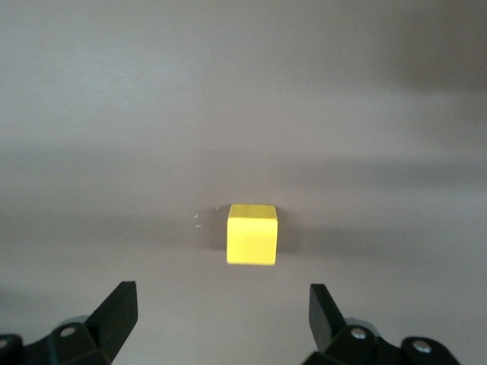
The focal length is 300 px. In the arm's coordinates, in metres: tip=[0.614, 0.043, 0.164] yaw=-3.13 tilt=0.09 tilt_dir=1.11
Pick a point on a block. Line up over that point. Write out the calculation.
Block: at (252, 235)
Going straight down, the gripper lands at: (237, 220)
Error right in the image ≈ 0.014 m
Error up in the image ≈ -0.014 m
Image right, in the arm's axes = (cos(yaw), sin(yaw)) = (cos(-3.13), sin(-3.13)) = (-1.000, -0.012)
Image up, in the arm's axes = (-sin(yaw), cos(yaw)) = (0.012, -1.000)
Move = error right × image right + error up × image up = 0.014 × (-1.000, -0.012) + (-0.014) × (0.012, -1.000) = (-0.014, 0.014) m
New position = tip + move = (0.614, 0.043) + (-0.014, 0.014) = (0.600, 0.057) m
Length of the move = √((-0.014)² + 0.014²) = 0.01980 m
Lined up before the move (within 0.02 m)? 0.01980 < 0.02, so yes
